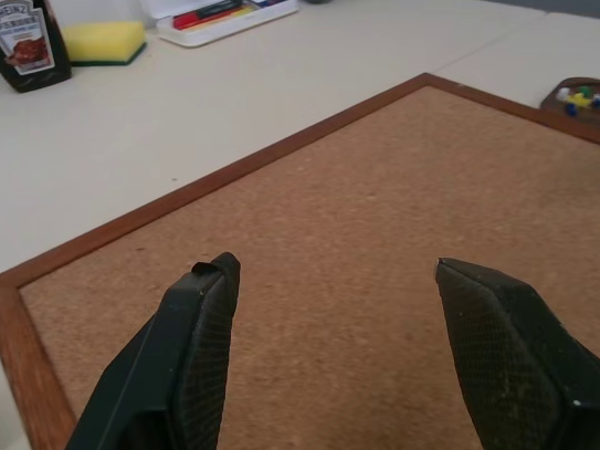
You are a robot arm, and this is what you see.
In camera coordinates, the point at (452, 74) has a depth of 44.0 centimetres.
The point at (530, 143) appears at a camera distance of 31.7 centimetres.
The straight-line distance between the point at (180, 210) and the point at (530, 143) is 25.5 centimetres.
Seen from the camera, the point at (96, 225) lies at a depth of 29.5 centimetres.
From the lens, the point at (260, 13) is about 61.6 centimetres away.
The z-distance from the camera to the point at (196, 289) is 7.9 centimetres.
